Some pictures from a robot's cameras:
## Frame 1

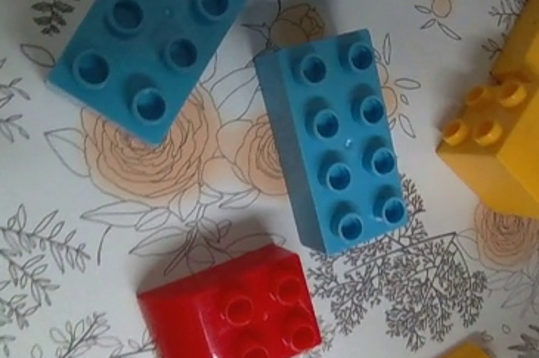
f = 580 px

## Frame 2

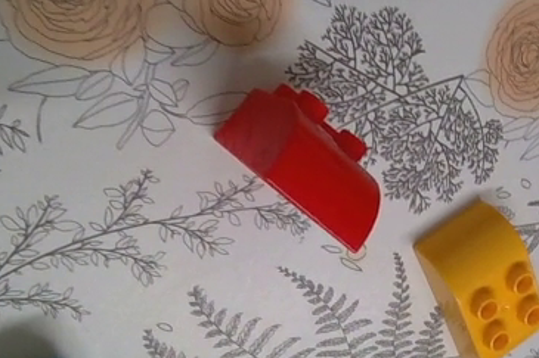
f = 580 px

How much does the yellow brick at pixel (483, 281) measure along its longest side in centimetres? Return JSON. {"estimate_cm": 5.5}
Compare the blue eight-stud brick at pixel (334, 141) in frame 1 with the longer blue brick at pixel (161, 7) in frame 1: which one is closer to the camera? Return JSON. {"estimate": "longer blue brick"}
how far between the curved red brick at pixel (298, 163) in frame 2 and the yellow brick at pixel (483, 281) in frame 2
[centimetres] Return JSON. {"estimate_cm": 9.9}
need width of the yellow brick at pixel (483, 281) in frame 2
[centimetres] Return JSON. {"estimate_cm": 3.6}
